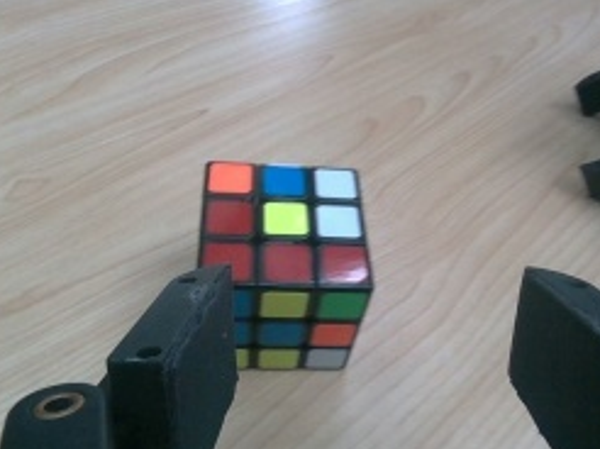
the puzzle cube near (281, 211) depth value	181 millimetres
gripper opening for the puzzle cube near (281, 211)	54 millimetres
